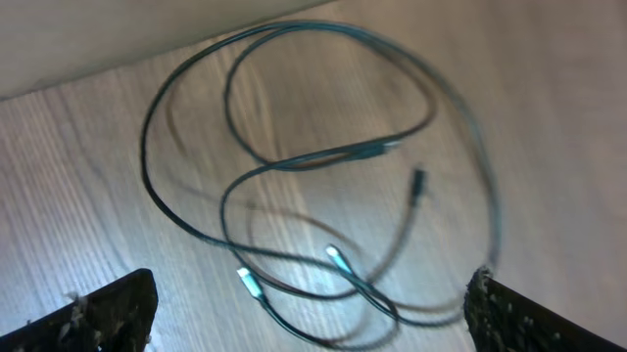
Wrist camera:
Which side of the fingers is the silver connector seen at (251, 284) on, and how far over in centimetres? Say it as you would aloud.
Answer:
Left by six centimetres
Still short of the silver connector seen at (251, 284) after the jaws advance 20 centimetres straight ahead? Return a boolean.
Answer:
False
